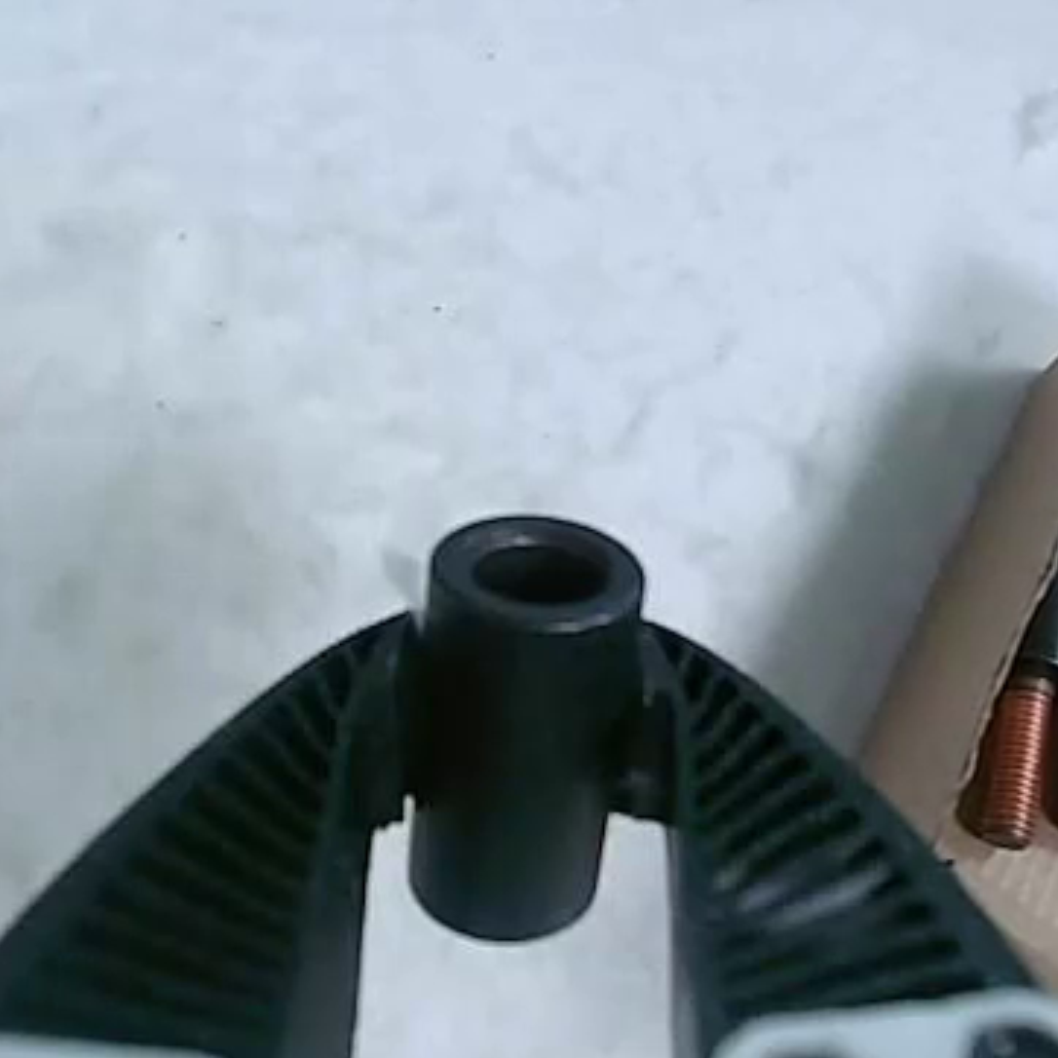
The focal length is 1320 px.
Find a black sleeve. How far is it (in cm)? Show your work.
Pixel: (524, 796)
Edges: (536, 518), (536, 939)
Apparent size = 939 - 518 = 421 px
True size ≈ 4.3 cm
Distance from the camera = focal length · true size / apparent size = 1320 · 4.3 / 421 = 13.5 cm
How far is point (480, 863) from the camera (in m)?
0.130
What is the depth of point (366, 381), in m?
0.240
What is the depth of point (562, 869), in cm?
13.2
